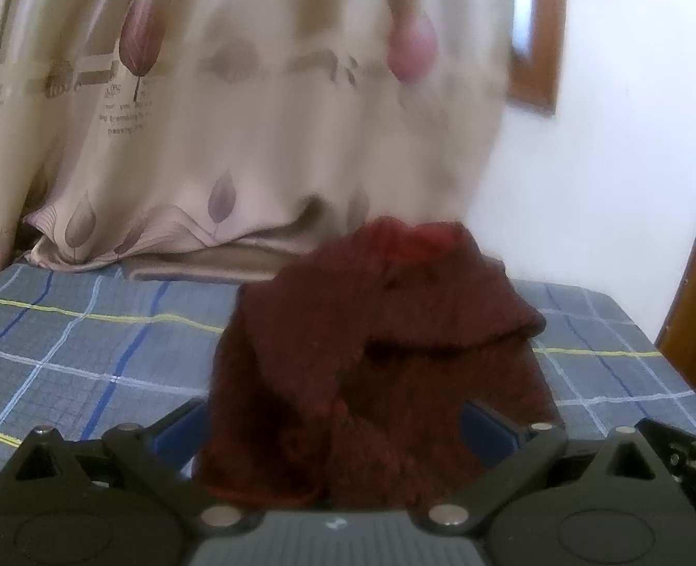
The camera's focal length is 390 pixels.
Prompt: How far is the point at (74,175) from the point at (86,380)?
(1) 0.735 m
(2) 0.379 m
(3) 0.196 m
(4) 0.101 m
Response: (2)

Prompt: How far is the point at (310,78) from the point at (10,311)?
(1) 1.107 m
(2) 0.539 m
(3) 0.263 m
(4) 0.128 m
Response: (2)

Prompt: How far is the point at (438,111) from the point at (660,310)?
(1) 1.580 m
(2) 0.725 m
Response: (2)

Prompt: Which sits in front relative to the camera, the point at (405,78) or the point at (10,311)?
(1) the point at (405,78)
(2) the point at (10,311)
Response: (2)

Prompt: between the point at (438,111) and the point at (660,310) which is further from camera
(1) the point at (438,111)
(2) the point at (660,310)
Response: (2)

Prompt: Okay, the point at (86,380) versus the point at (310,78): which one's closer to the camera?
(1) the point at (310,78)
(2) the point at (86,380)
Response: (2)

